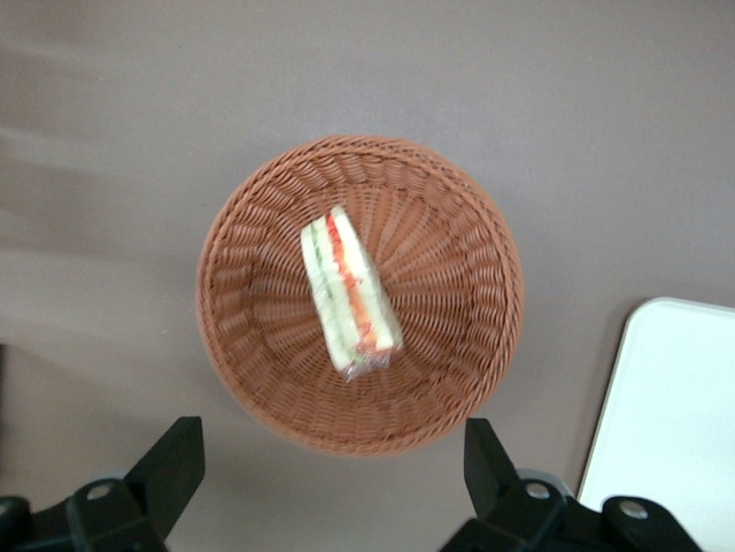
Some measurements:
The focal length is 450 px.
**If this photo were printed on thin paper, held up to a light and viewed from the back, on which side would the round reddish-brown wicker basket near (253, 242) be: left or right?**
right

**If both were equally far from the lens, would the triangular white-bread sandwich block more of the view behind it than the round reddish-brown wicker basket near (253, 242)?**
no

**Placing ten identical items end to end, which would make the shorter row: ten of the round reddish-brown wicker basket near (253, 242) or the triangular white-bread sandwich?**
the triangular white-bread sandwich

